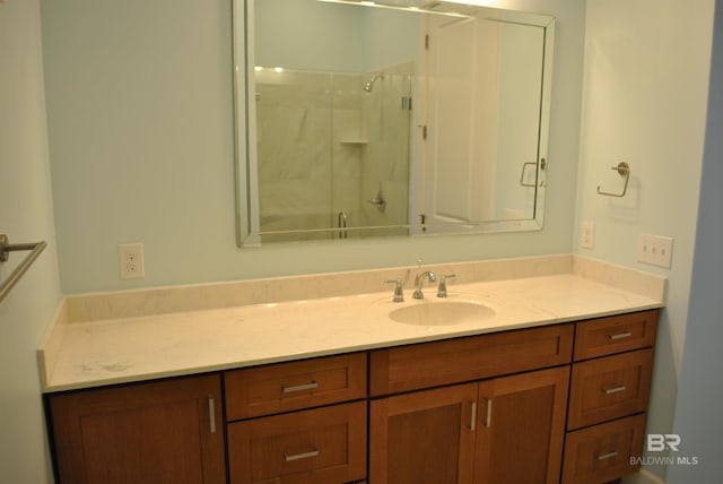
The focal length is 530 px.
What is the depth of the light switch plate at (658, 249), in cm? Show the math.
Opposite edges: (638, 248), (672, 252)
Real size ≈ 13.1 cm
Size in the image = √((672 - 638)² + (252 - 248)²) = 34 px
Distance = focal length × real size / size in the image = 530 × 13.1 / 34 = 204.2 cm
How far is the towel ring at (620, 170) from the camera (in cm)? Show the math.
Opposite edges: (620, 162), (620, 198)
Real size ≈ 14.5 cm
Size in the image = 198 - 162 = 36 px
Distance = focal length × real size / size in the image = 530 × 14.5 / 36 = 213.5 cm
